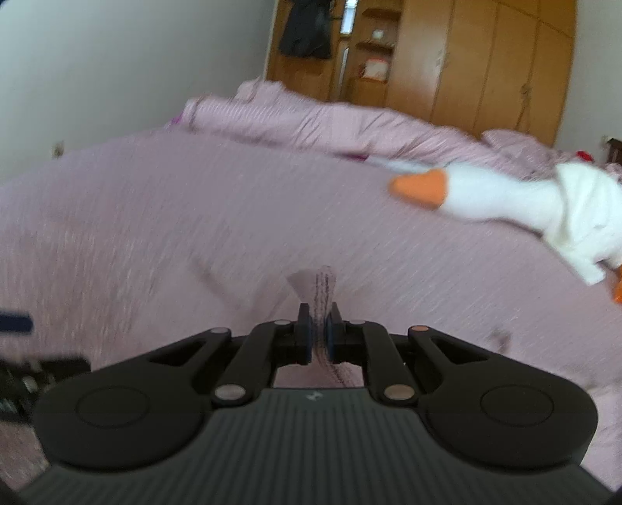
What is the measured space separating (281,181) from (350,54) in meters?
2.622

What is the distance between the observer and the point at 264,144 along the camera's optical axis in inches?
29.84

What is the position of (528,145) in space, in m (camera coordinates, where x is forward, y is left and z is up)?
(0.928, -0.892, 0.397)

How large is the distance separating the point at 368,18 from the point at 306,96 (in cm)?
110.2

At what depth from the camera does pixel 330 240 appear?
40.2cm

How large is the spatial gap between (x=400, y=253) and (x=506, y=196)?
0.357 m

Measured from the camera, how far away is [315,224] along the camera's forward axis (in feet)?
1.421

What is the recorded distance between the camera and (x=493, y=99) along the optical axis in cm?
190.4

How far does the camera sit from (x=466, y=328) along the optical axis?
0.942 feet

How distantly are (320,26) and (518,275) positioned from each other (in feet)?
9.411

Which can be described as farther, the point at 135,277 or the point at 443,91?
the point at 443,91

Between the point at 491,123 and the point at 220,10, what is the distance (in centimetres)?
256.4

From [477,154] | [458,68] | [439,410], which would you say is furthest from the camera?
[458,68]

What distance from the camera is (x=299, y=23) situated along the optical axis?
227.9 centimetres

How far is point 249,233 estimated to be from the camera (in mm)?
379

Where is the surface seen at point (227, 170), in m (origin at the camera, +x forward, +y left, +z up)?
(0.553, 0.180, 0.139)

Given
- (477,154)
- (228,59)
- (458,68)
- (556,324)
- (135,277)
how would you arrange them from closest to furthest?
(135,277) < (556,324) < (477,154) < (458,68) < (228,59)

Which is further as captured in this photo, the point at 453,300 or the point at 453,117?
the point at 453,117

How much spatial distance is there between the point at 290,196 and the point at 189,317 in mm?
312

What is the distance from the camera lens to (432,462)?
3.5 cm

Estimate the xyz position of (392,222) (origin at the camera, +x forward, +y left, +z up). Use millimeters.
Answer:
(490, -131, 30)

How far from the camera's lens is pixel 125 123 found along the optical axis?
5.186 ft

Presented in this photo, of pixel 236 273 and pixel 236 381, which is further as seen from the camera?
pixel 236 273
